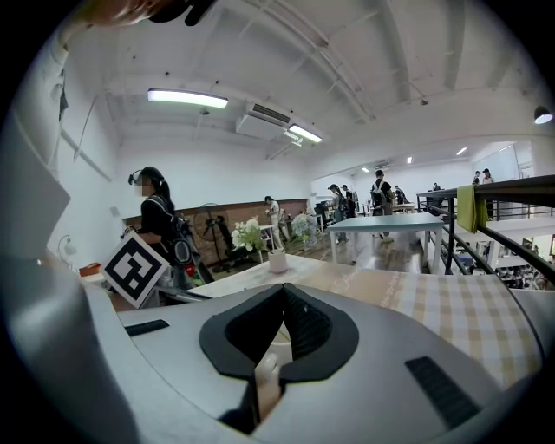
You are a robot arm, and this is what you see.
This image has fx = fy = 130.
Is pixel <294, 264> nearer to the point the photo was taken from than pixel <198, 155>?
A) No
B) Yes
B
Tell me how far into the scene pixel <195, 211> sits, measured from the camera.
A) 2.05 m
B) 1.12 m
A
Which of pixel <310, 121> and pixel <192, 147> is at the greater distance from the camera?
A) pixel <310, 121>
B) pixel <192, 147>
A
